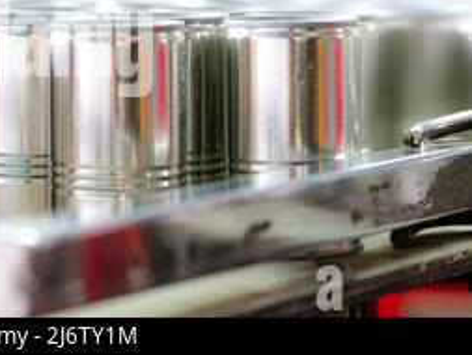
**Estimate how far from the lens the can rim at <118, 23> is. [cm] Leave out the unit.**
98.4

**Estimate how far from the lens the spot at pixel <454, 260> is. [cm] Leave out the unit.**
103.7

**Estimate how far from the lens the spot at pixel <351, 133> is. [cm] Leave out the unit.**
102.2

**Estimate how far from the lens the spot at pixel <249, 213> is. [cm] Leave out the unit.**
91.7

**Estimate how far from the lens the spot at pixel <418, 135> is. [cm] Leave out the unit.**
101.6

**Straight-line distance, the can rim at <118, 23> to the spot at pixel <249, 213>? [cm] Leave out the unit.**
10.8

